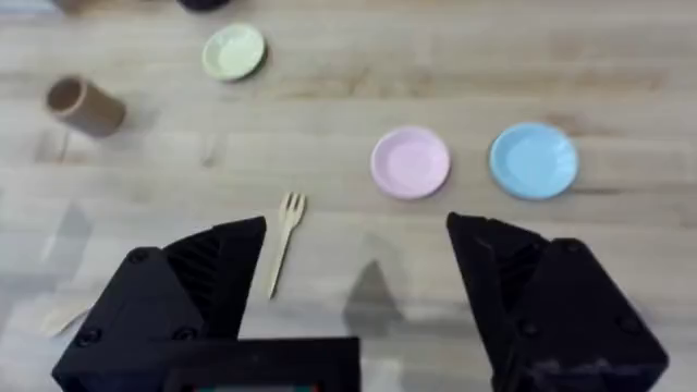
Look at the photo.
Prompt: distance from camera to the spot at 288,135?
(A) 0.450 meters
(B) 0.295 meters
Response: (A)

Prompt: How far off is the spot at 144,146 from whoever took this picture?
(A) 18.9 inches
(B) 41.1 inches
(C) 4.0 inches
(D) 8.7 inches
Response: (A)

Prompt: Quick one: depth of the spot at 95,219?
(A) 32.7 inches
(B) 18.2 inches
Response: (B)

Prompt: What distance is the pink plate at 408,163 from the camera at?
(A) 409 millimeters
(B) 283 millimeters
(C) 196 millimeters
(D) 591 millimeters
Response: (A)

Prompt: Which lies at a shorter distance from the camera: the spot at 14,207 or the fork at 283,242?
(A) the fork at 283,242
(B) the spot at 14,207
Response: (A)

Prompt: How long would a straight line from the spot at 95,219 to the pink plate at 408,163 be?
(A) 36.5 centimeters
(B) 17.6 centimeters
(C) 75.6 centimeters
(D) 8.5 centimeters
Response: (A)

